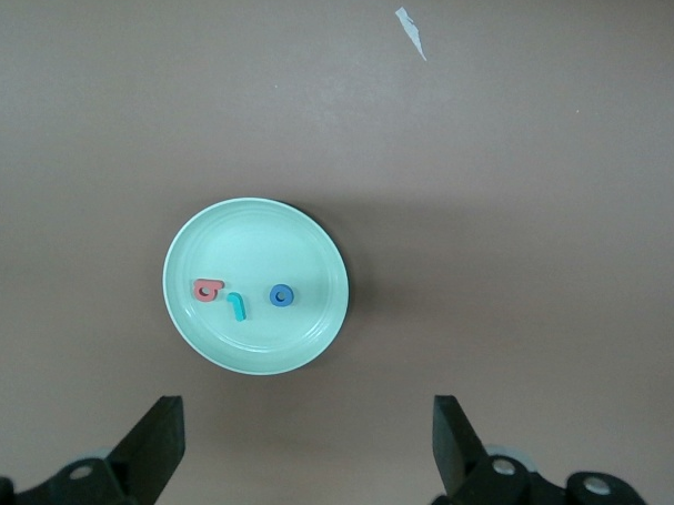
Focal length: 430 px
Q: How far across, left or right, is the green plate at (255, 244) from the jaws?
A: left by 7.8 cm
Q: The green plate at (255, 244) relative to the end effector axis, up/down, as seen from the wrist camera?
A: up by 3.4 cm
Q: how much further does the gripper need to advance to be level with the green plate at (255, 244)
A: 30.7 cm
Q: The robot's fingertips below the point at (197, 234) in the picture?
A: yes
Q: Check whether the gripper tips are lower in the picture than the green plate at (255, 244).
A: yes
